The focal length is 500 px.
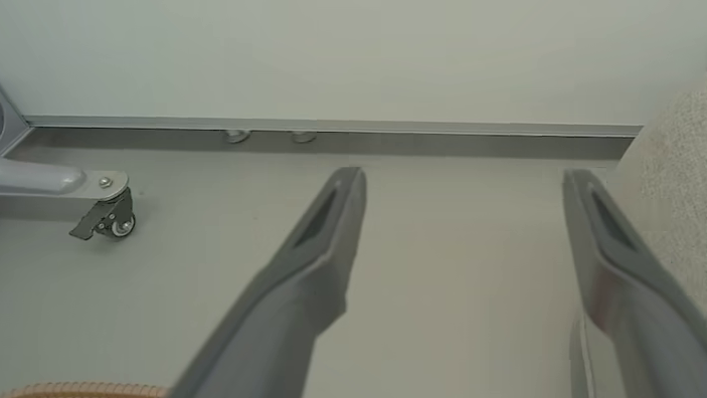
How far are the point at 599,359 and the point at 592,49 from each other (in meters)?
0.352

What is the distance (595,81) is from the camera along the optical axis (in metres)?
0.538

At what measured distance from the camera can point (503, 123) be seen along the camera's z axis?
0.612m

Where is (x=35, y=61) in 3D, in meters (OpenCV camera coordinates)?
(-0.413, -0.182, 0.700)

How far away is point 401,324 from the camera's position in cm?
53.8

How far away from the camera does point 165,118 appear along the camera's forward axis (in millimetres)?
733

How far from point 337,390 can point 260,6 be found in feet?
1.365

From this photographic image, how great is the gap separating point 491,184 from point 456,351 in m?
0.234

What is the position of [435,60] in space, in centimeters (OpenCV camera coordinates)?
(9.7, -16.4, 56.7)

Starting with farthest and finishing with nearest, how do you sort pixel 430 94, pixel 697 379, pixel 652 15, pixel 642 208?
pixel 430 94, pixel 652 15, pixel 642 208, pixel 697 379

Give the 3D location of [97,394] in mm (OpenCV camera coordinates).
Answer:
(-173, 133, 386)

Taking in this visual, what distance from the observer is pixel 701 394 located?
2.24 inches

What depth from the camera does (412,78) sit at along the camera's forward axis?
1.945ft

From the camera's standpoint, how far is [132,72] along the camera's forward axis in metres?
0.681

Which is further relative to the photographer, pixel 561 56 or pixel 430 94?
pixel 430 94

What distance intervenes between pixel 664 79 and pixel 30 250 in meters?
0.819

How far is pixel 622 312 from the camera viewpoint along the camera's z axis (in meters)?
0.074

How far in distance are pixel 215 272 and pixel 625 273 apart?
1.959 feet

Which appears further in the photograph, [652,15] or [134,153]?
[134,153]

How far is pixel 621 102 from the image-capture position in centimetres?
54.9

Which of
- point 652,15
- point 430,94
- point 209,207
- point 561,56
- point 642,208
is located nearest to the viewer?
point 642,208

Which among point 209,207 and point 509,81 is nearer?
point 509,81

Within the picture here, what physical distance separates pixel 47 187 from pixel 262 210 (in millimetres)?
252
